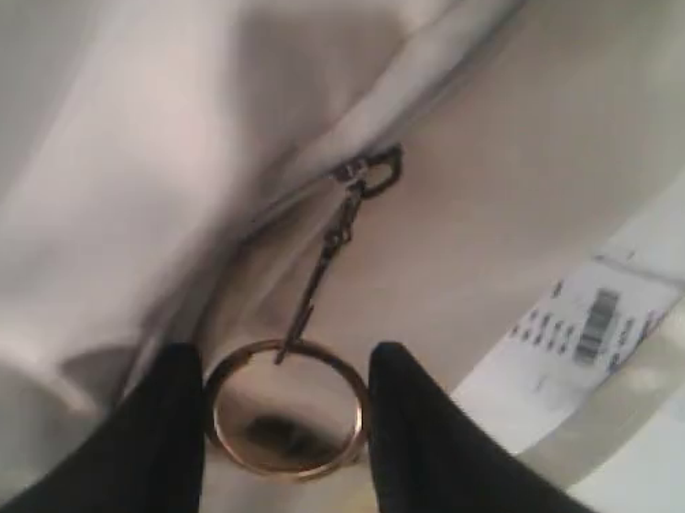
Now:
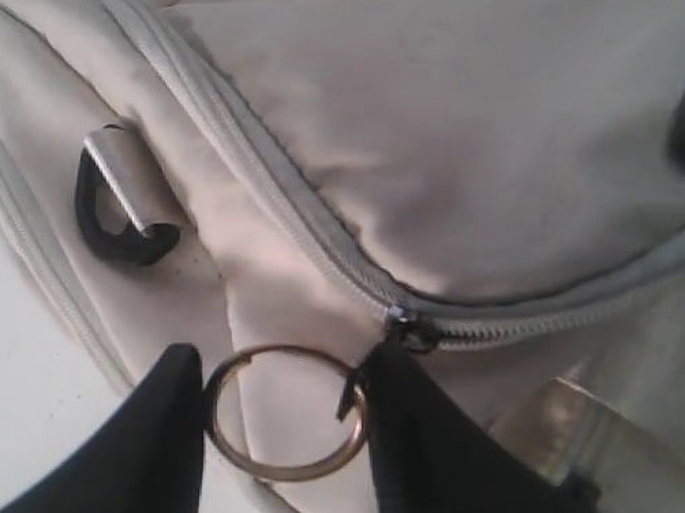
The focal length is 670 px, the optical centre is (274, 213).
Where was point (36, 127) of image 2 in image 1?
out of view
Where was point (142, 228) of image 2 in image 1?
out of view
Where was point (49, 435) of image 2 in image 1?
out of view
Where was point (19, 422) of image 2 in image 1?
out of view
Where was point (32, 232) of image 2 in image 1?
out of view
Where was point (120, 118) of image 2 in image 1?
out of view
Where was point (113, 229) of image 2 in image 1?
out of view
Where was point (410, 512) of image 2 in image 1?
on the gripper
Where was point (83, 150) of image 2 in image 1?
out of view
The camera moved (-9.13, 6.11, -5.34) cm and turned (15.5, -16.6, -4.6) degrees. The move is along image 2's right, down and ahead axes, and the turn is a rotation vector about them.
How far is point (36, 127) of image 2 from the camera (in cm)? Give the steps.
Same point in image 1: out of view, so can't triangulate
Depth by eye: about 22.2 cm
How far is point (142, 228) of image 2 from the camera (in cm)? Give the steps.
Same point in image 1: out of view, so can't triangulate
Depth by eye: about 18.4 cm
